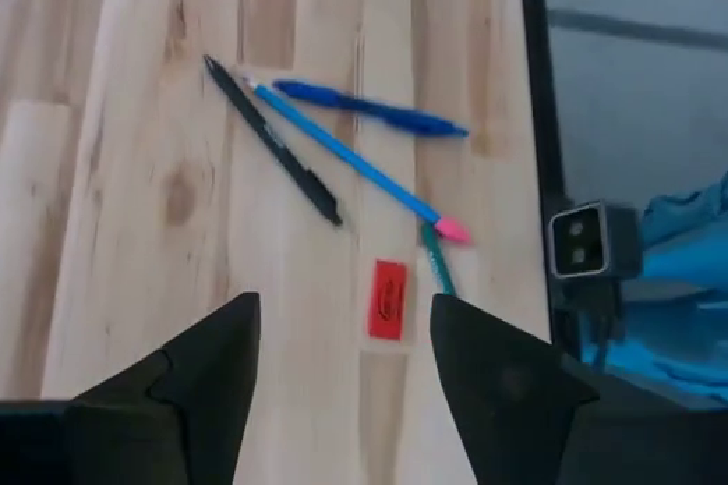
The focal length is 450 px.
Query: Is the blue pen @ (373, 110) close enough for the gripper's fingertips, given they can travel 51 centimeters at most? (yes/no)
Result: yes
Query: The red eraser is the destination. Which way should the black pen @ (275, 140) be pushed: left or right?
Result: right
Query: If the robot picked up the red eraser, which way would it have to carry it in the image to reach the black pen @ (275, 140), down or up?
Result: up
Query: Does the gripper undershoot the black pen @ (275, 140) with its fingertips when it advances 9.5 centimeters in its pointing direction? (yes/no)
Result: yes
Query: Does a forward move of 38 centimeters leave the gripper's fingertips short of the red eraser? (yes/no)
Result: no
